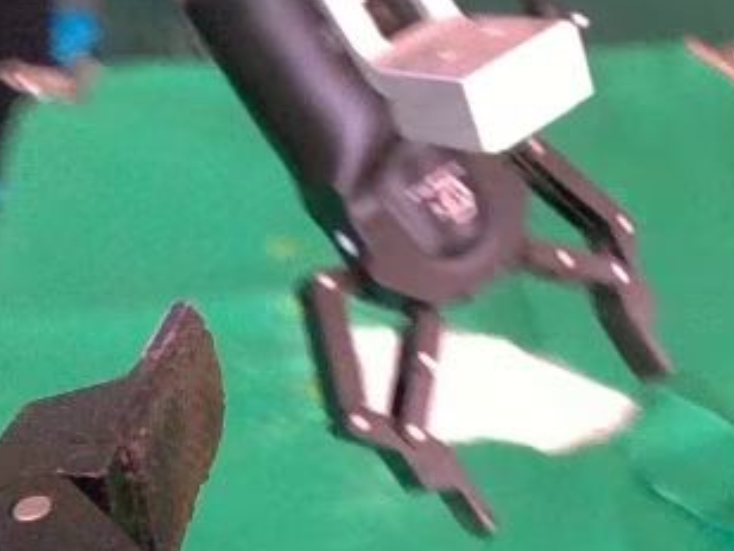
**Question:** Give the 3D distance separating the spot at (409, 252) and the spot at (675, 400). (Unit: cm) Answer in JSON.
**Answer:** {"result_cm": 31.8}

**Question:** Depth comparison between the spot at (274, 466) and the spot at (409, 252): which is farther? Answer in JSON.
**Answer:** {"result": "spot at (274, 466)"}

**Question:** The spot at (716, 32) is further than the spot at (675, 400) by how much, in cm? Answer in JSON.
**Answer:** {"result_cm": 137.4}

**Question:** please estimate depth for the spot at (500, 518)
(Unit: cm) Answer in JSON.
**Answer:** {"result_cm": 53.8}

